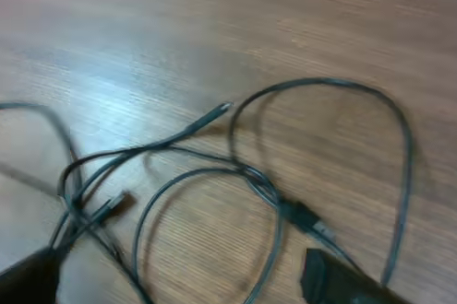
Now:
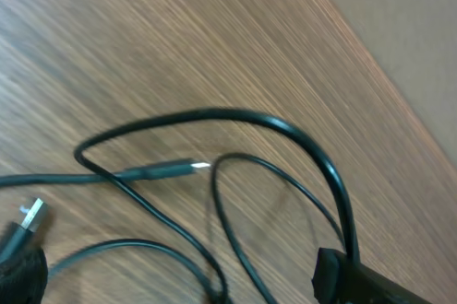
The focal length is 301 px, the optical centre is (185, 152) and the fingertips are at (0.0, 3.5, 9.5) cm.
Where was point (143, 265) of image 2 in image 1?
[218, 186]
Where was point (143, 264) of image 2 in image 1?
[218, 186]
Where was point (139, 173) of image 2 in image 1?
[192, 127]
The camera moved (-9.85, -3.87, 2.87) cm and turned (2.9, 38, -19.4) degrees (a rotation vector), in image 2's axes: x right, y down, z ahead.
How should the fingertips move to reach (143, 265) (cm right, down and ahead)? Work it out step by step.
In image 1: (218, 186)
Lens distortion: small
Without the rotation = (218, 186) rotated by (-2.9, -38, 19.4) degrees = (-18, 181)
Shift in x = -18 − 143 = -161 px
Pixels from centre = -18 − 185 = -203 px
Depth = (focal length × move right − pixels from centre × move ahead) / shift = (301 × (-9.85) − (-203) × 2.87) / (-161) = (-2964.85 − (-582.61)) / (-161) = -2382.24 / (-161) = 14.8 cm
Right of the camera = (x − centre x) × depth / focal length = (143 − 185) × 14.8 / 301 = -2.1 cm
Down from the camera = (y − centre y) × depth / focal length = (265 − 152) × 14.8 / 301 = 5.6 cm
From the fingertips = (right, down, depth) − fingertips = (-2.1, 5.6, 14.8) − (0.0, 3.5, 9.5) = (-2.1, 2.1, 5.3) cm
If I closed now, would that point be between the fingertips? no
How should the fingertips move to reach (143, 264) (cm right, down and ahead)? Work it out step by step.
In image 1: (218, 186)
Lens distortion: small
Without the rotation = (218, 186) rotated by (-2.9, -38, 19.4) degrees = (-18, 181)
Shift in x = -18 − 143 = -161 px
Pixels from centre = -18 − 185 = -203 px
Depth = (focal length × move right − pixels from centre × move ahead) / shift = (301 × (-9.85) − (-203) × 2.87) / (-161) = (-2964.85 − (-582.61)) / (-161) = -2382.24 / (-161) = 14.8 cm
Right of the camera = (x − centre x) × depth / focal length = (143 − 185) × 14.8 / 301 = -2.1 cm
Down from the camera = (y − centre y) × depth / focal length = (264 − 152) × 14.8 / 301 = 5.5 cm
From the fingertips = (right, down, depth) − fingertips = (-2.1, 5.5, 14.8) − (0.0, 3.5, 9.5) = (-2.1, 2.0, 5.3) cm
If I closed now, would that point be between the fingertips? no
